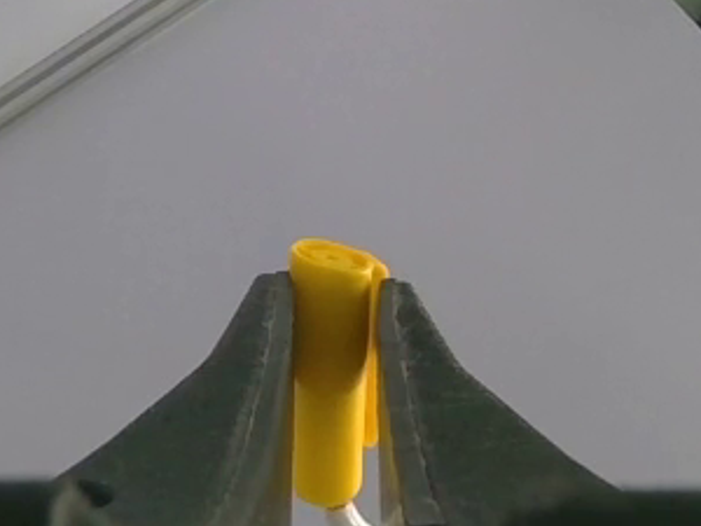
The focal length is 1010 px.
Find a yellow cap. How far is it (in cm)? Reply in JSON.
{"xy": [335, 272], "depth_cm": 14.0}
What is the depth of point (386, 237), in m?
0.944
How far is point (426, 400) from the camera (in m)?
0.096
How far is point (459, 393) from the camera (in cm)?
9.8
